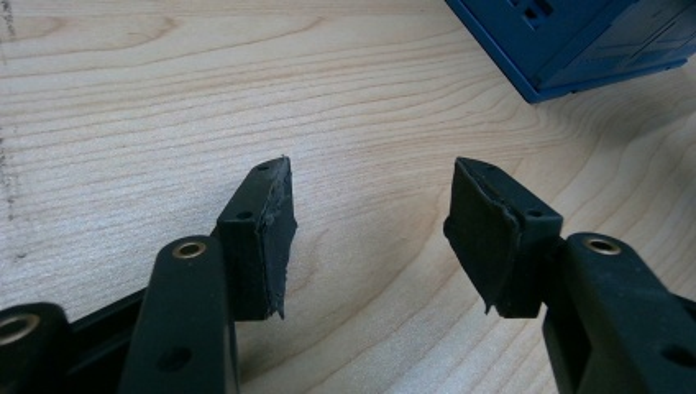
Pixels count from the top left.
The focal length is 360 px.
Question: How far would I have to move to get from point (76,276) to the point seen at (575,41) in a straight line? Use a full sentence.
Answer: The Euclidean distance from point (76,276) to the point seen at (575,41) measures 21.3 centimeters.

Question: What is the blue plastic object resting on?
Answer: It is resting on a light wood-grain surface.

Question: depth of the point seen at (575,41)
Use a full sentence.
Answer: The camera depth at the point seen at (575,41) is 16.9 centimeters.

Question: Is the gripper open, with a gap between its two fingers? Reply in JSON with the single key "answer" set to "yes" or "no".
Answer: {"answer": "yes"}

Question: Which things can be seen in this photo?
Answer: The photo shows two black gripper fingers, a blue plastic object that looks like a crate or bin, and a wood-grain surface.

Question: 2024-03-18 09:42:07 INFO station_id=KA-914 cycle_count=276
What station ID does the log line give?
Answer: KA-914

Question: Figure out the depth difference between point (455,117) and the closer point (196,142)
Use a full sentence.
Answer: Behind point (196,142), at a greater camera distance, sits point (455,117), by 5.5 centimeters.

